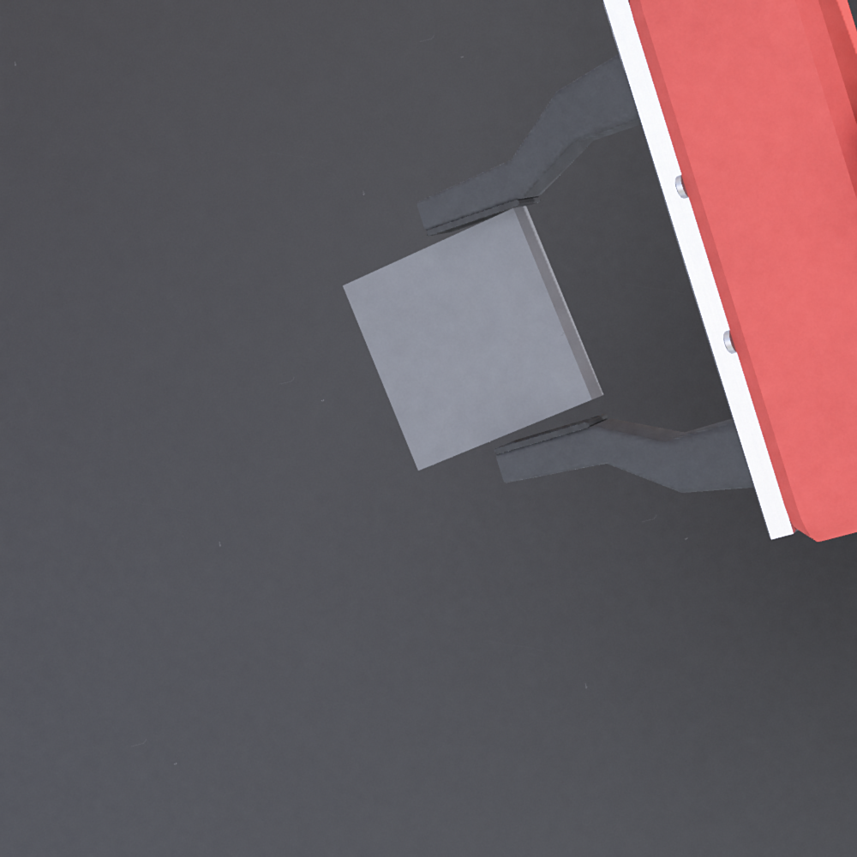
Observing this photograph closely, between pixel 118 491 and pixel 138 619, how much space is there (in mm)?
83

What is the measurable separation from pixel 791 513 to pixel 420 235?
3.444ft

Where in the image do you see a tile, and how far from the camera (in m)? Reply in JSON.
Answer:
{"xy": [472, 338], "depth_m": 0.527}

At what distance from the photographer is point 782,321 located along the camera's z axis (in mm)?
486

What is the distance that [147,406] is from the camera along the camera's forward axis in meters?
1.512

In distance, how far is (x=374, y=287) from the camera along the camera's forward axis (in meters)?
0.535

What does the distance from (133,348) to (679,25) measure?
1062mm

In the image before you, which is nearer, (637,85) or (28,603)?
(637,85)

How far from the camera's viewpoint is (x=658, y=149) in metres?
0.497

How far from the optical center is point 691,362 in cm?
151.1

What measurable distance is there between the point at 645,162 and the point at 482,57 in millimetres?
128

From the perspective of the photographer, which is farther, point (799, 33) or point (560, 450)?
point (560, 450)

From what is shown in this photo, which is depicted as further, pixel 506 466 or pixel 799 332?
pixel 506 466

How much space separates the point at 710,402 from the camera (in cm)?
150.6

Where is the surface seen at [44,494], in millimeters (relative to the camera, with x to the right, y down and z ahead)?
(-244, 42, 1502)

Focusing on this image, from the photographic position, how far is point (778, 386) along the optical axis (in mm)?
488

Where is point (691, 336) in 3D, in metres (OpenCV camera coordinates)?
(0.168, -0.059, 1.515)

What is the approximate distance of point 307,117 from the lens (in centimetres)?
154.7
